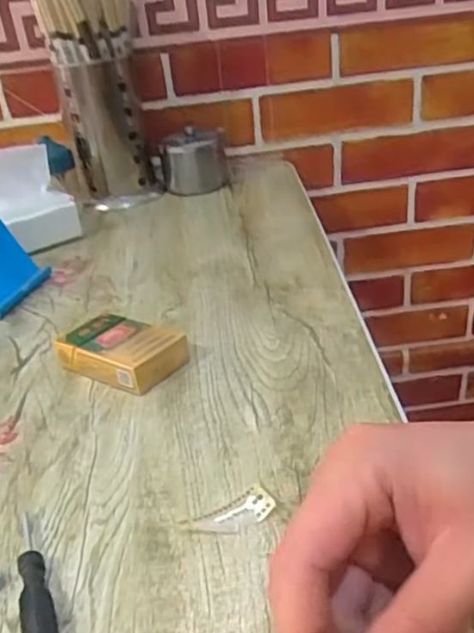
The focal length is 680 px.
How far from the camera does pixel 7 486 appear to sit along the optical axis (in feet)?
1.33

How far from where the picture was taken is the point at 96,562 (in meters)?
0.34

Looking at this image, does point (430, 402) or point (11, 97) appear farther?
point (430, 402)

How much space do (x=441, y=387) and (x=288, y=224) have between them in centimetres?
58.8

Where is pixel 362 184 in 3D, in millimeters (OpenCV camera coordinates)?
(183, -186, 1022)

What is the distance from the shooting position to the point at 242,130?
3.165 feet

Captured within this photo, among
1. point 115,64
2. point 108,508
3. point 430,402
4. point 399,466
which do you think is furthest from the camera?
point 430,402

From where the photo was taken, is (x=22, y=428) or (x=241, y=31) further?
(x=241, y=31)

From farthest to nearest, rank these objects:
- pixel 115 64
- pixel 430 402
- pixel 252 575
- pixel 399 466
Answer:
pixel 430 402
pixel 115 64
pixel 252 575
pixel 399 466

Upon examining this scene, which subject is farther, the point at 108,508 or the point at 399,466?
the point at 108,508

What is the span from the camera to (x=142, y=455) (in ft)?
1.37

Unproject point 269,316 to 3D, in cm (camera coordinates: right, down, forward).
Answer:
(2.7, 0.2, 56.7)

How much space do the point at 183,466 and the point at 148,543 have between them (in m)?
0.06

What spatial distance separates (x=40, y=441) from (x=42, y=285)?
10.19 inches

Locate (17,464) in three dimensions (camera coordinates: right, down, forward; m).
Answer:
(-0.140, 0.095, 0.427)

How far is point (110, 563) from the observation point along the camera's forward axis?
0.34 m

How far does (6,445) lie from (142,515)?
0.421 ft

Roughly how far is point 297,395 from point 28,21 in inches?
24.72

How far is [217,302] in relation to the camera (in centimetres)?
60.2

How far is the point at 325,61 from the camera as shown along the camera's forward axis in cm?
93.7

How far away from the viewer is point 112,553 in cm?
34.7

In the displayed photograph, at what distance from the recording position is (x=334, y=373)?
1.568 feet

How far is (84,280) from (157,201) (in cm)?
22.0
